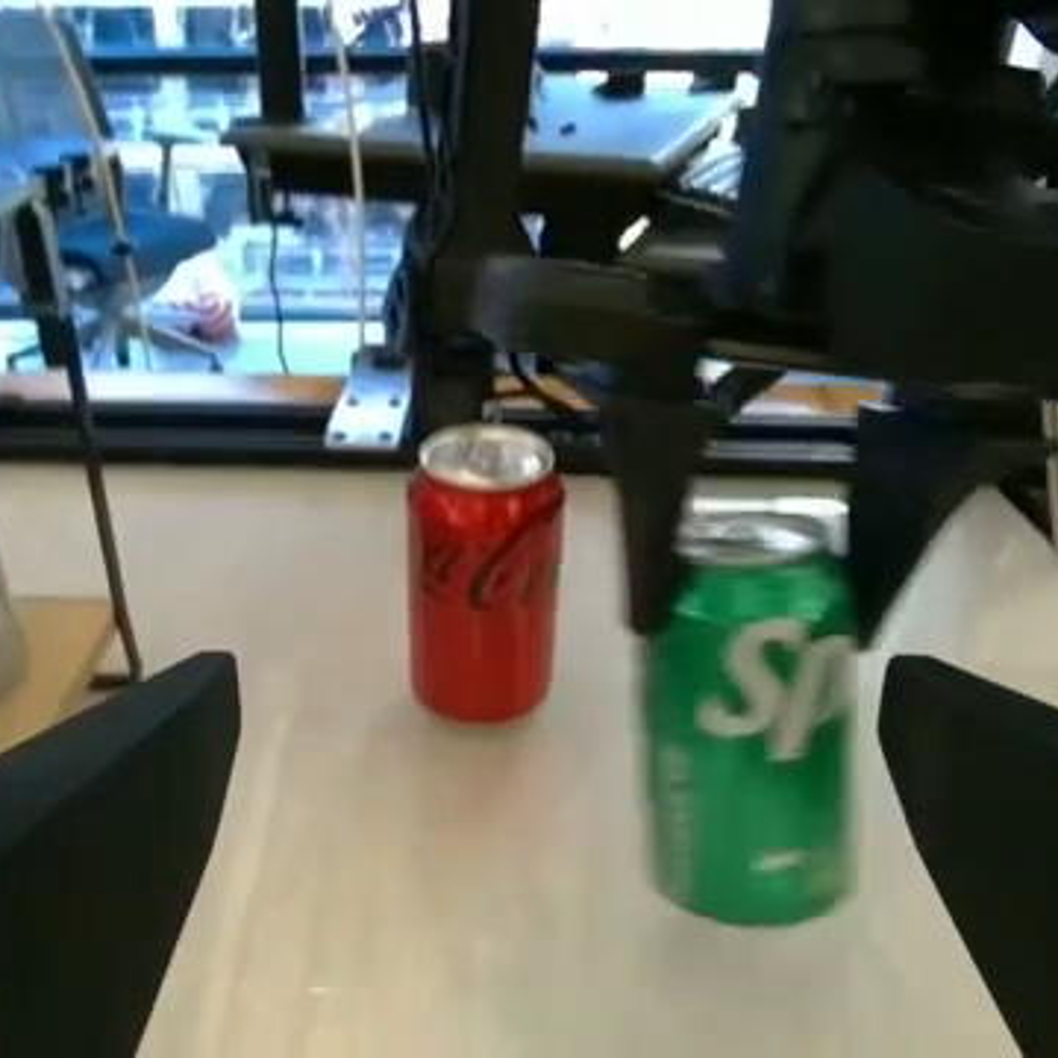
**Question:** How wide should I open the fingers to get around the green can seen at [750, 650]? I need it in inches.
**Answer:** 2.2 in.

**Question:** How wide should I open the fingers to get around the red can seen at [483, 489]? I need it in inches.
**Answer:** 2.4 in.

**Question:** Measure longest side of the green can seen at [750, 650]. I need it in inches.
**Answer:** 4.7 in.

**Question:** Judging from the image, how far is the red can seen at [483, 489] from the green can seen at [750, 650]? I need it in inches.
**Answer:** 5.6 in.

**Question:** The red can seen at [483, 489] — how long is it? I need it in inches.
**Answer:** 5.2 in.

